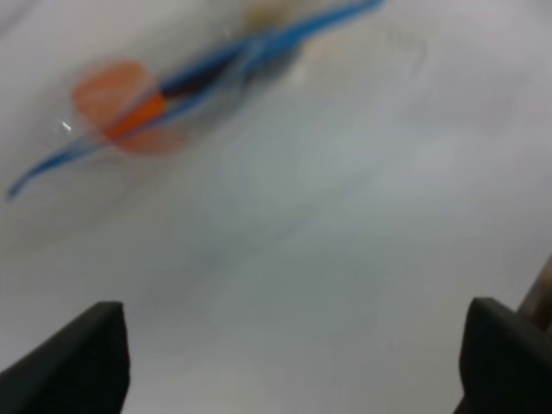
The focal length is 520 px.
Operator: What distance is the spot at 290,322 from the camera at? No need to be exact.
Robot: 415 millimetres
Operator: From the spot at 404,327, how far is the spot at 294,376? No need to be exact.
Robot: 92 millimetres
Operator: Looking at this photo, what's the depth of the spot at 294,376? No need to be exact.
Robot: 400 millimetres
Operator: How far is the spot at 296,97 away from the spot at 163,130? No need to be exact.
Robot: 130 millimetres
